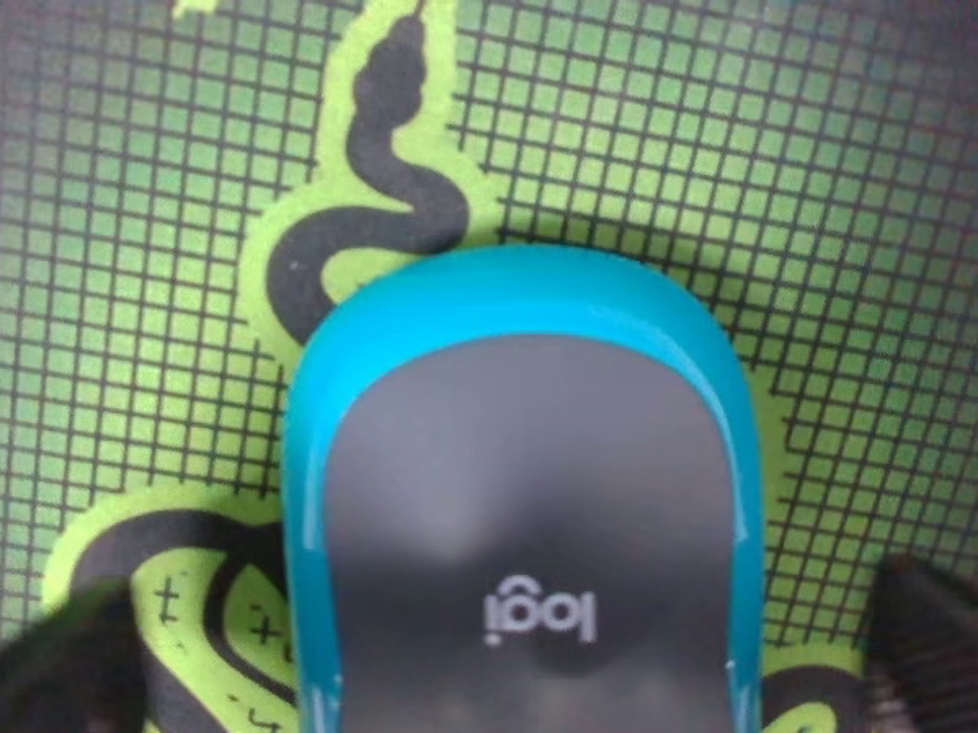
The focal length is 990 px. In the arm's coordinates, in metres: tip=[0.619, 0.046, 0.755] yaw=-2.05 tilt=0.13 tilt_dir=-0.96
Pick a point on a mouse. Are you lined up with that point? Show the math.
Mouse: at (521, 539)
Where the gripper would land: (492, 639)
Gap right in the image ≈ 0.001 m
Gap up in the image ≈ 0.023 m
Image right, in the arm's axes = (cos(yaw), sin(yaw)) = (cos(-2.05), sin(-2.05)) = (-0.461, -0.887)
Image up, in the arm's axes = (-sin(yaw), cos(yaw)) = (0.887, -0.461)
Move = gap right × image right + gap up × image up = 0.001 × (-0.461, -0.887) + 0.023 × (0.887, -0.461) = (0.020, -0.011) m
New position = tip + move = (0.619, 0.046) + (0.020, -0.011) = (0.639, 0.035) m
Distance to move = √(0.020² + (-0.011)²) = 0.023 m
Lined up (within 0.02 m)? 0.023 ≥ 0.02, so no
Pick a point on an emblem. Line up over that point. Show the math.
Emblem: at (391, 180)
Where the gripper would land: (492, 639)
Gap right in the image ≈ -0.011 m
Gap up in the image ≈ 0.055 m
Image right, in the arm's axes = (cos(yaw), sin(yaw)) = (cos(-2.05), sin(-2.05)) = (-0.461, -0.887)
Image up, in the arm's axes = (-sin(yaw), cos(yaw)) = (0.887, -0.461)
Move = gap right × image right + gap up × image up = -0.011 × (-0.461, -0.887) + 0.055 × (0.887, -0.461) = (0.054, -0.016) m
New position = tip + move = (0.619, 0.046) + (0.054, -0.016) = (0.673, 0.030) m
Distance to move = √(0.054² + (-0.016)²) = 0.056 m
Already lined up (within 0.02 m)? 0.056 ≥ 0.02, so no
